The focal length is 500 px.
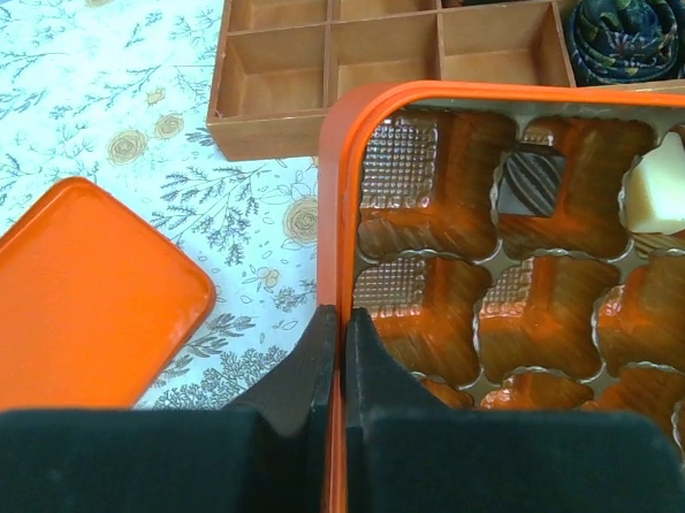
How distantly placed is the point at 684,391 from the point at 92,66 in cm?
52.0

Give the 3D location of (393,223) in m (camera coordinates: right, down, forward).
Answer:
(0.018, -0.011, 0.172)

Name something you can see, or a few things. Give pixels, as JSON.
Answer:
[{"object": "orange tray", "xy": [329, 227]}]

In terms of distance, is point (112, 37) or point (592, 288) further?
point (112, 37)

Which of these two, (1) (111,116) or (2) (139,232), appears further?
(1) (111,116)

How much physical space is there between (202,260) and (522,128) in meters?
0.27

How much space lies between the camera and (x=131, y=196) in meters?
0.40

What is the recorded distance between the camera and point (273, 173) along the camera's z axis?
392mm

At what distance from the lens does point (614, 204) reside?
0.17m

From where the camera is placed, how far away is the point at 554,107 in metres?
0.14

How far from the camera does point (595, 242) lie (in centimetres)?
17.7

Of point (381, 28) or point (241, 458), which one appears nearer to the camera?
point (241, 458)

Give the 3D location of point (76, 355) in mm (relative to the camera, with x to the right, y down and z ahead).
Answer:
(-189, 71, 354)

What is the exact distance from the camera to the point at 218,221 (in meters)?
0.38

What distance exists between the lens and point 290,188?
1.259 feet

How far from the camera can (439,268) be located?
6.97 inches

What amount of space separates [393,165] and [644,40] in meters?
0.25

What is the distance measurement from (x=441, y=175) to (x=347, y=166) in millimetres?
59
